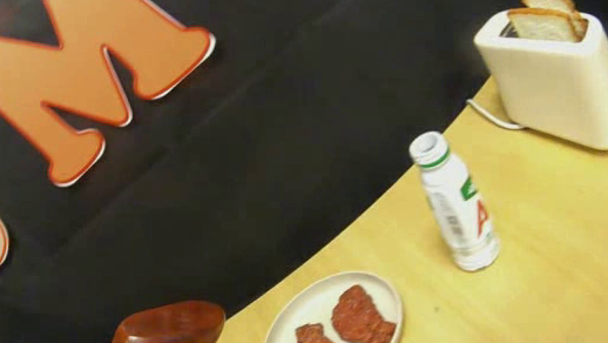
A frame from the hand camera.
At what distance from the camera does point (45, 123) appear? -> 47.1 cm
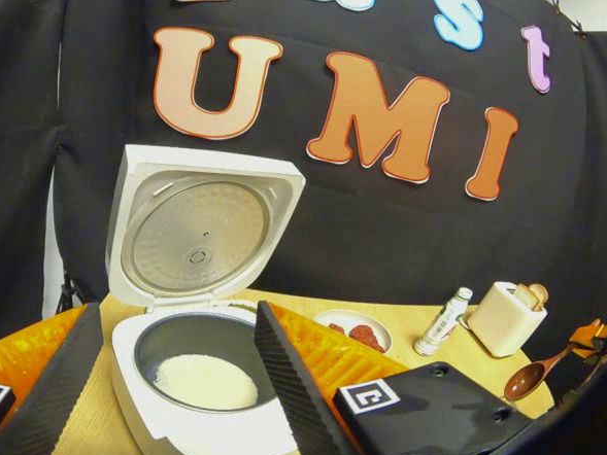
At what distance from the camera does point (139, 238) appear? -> 34.4 cm
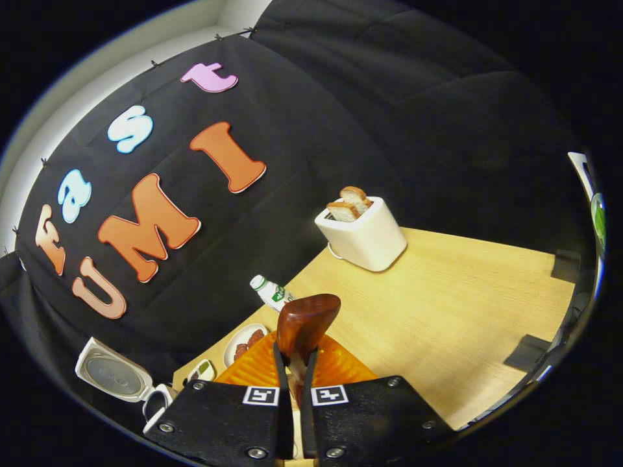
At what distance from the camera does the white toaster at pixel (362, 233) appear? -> 39.1 cm
